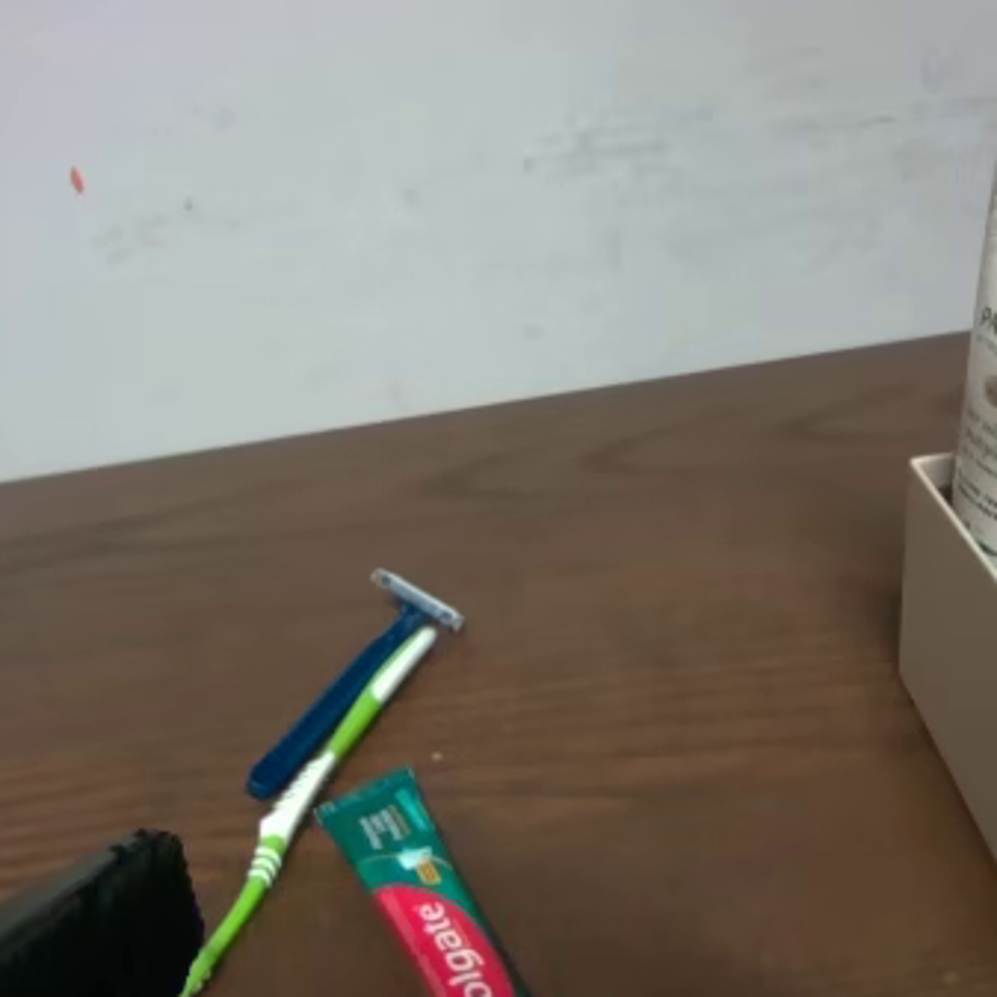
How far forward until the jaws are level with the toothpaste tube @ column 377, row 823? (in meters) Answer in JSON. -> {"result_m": 0.169}
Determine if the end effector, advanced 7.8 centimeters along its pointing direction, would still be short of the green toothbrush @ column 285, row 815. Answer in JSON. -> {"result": true}
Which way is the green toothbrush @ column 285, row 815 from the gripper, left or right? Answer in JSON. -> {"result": "left"}
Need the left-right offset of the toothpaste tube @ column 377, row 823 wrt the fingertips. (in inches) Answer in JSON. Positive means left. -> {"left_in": 3.2}
